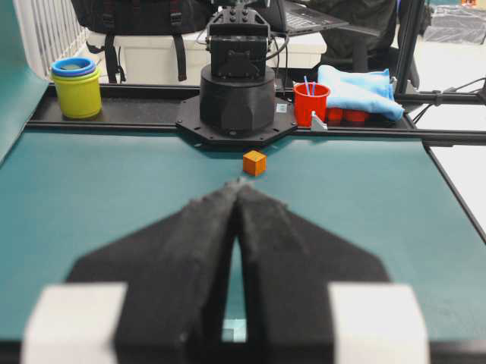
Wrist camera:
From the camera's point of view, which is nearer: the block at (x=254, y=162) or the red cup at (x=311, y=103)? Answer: block
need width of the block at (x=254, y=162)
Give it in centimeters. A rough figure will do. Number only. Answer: 3
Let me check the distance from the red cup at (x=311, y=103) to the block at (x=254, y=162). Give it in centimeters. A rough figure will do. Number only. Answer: 18
